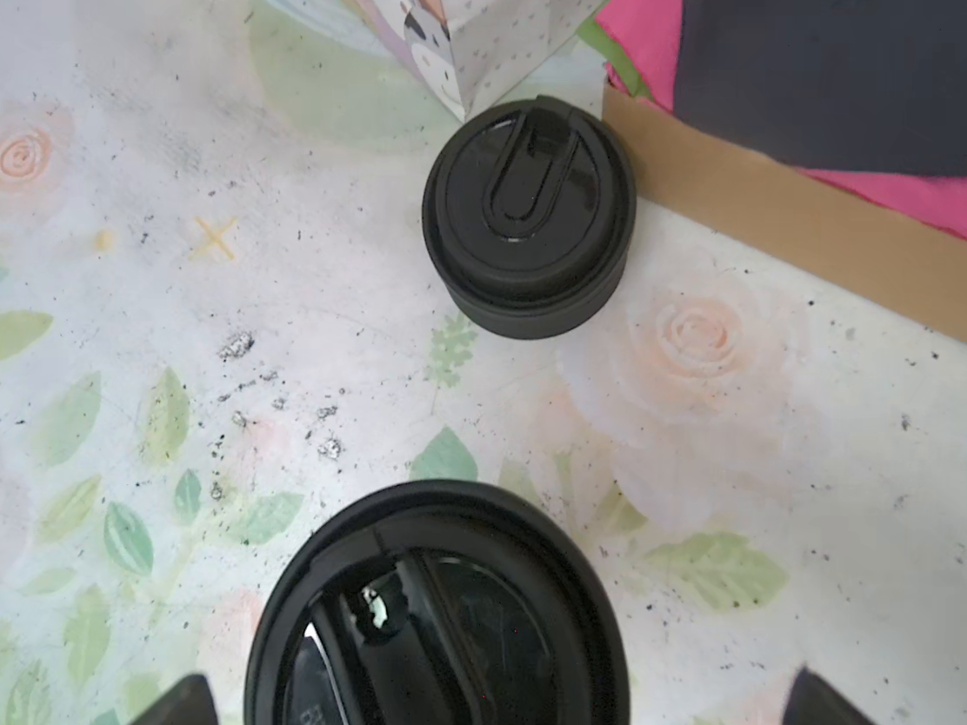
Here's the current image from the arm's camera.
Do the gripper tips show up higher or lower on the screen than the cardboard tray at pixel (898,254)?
Lower
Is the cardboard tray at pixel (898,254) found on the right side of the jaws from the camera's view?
Yep
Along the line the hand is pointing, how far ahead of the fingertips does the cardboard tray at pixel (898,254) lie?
150 millimetres
